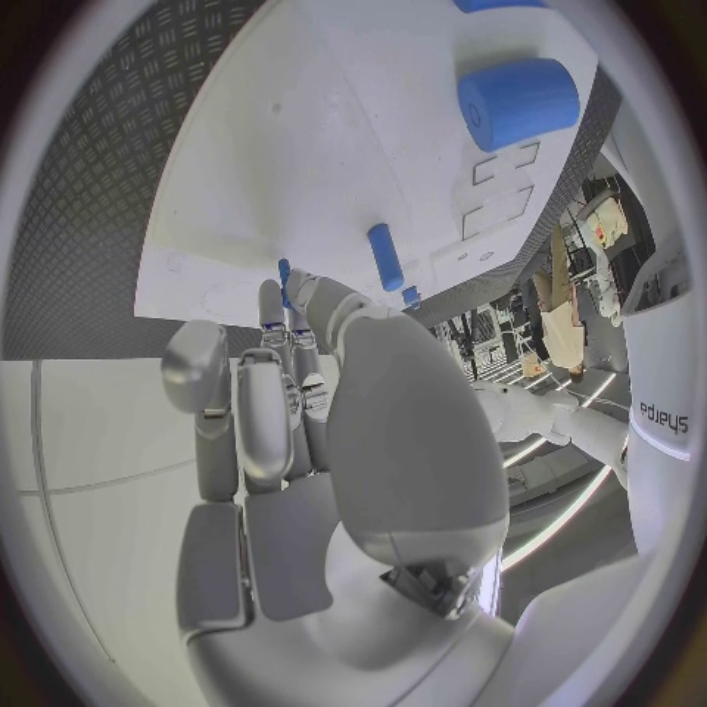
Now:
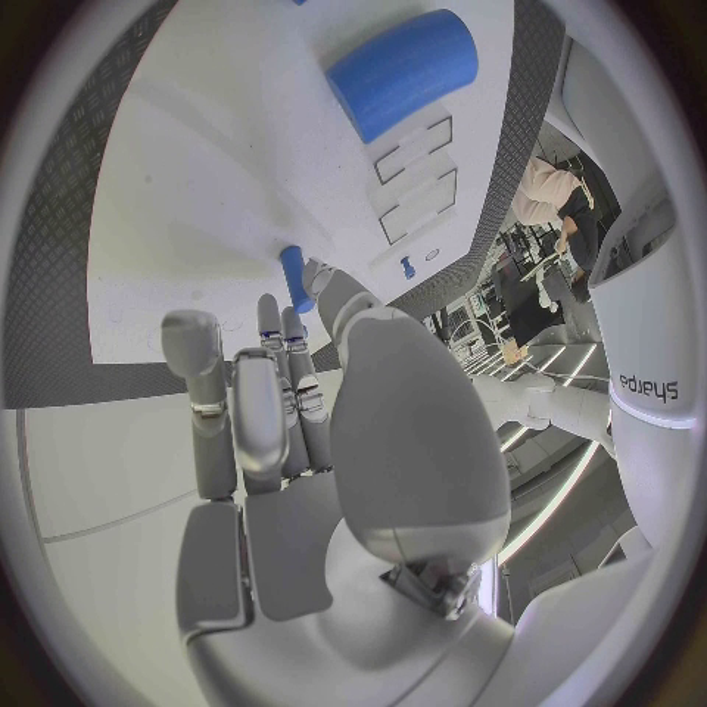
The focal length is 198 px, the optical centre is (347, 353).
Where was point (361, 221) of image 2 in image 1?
[441, 213]
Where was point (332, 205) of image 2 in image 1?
[423, 193]
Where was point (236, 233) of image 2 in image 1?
[333, 197]
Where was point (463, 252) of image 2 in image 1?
[509, 258]
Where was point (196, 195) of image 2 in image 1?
[309, 145]
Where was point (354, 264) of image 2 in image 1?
[421, 252]
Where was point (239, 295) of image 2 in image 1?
[311, 262]
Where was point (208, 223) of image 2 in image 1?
[310, 179]
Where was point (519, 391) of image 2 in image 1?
[546, 405]
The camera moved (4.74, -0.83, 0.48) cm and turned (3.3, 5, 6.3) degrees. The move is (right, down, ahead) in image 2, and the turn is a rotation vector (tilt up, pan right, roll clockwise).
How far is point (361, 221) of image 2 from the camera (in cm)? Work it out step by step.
In image 1: (441, 213)
Lens distortion: too large to triangulate
Estimated depth ≈ 15.7 cm
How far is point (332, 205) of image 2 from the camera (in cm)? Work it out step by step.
In image 1: (423, 193)
Lens distortion: too large to triangulate
Estimated depth ≈ 13.2 cm
